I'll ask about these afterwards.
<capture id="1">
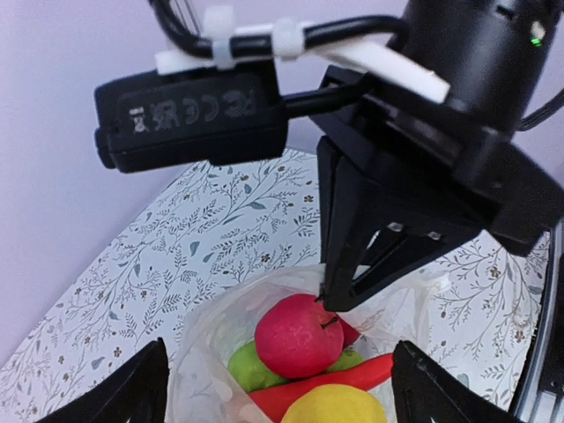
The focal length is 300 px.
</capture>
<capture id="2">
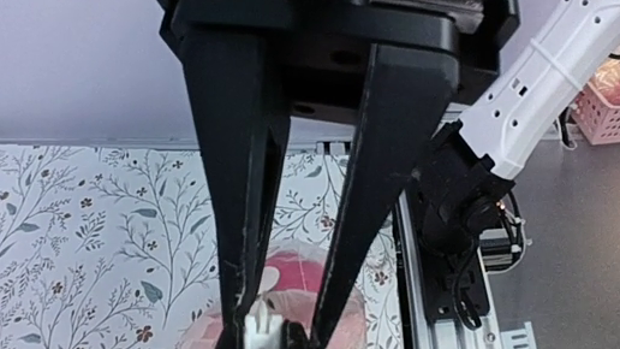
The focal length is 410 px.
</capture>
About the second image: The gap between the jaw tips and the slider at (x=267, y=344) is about 0.5 cm.
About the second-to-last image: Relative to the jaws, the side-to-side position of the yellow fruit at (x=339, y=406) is 3.8 cm right.
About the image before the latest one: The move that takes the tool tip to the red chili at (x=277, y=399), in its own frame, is 0.2 cm left, 14.3 cm down and 6.0 cm forward.
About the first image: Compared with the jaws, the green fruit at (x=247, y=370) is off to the left.
